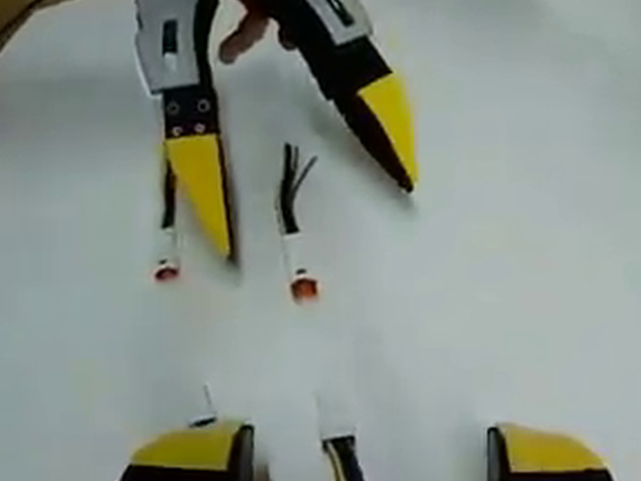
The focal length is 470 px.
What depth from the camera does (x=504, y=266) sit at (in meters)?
0.19

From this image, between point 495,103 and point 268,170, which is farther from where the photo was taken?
point 495,103

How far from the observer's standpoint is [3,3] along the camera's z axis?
136.9 cm

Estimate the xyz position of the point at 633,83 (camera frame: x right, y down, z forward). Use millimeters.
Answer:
(253, -128, 307)

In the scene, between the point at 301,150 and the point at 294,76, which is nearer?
the point at 301,150

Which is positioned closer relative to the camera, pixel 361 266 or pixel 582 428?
pixel 582 428

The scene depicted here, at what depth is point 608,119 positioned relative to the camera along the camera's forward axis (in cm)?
26.7

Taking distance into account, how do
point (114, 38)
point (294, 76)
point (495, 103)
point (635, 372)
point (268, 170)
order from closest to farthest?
point (635, 372) → point (268, 170) → point (495, 103) → point (294, 76) → point (114, 38)

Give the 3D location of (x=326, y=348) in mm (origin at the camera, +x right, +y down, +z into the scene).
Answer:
(2, 38, 164)

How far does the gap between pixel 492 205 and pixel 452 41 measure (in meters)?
0.20

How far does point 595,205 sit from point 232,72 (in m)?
0.25

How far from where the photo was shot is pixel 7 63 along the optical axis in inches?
15.21

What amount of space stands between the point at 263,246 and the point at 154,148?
10.5cm

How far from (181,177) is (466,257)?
0.12 meters

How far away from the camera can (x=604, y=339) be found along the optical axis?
157mm

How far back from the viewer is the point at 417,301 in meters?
0.18

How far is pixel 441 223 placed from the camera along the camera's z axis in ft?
0.67

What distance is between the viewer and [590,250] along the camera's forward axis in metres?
0.19

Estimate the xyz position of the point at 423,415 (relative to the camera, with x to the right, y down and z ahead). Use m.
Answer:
(0.033, 0.058, 0.144)

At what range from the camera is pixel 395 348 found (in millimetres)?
163

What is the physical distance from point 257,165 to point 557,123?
0.18 m

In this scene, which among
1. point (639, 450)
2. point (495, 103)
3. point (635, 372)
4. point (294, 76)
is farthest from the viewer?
point (294, 76)

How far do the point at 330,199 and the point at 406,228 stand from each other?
39mm
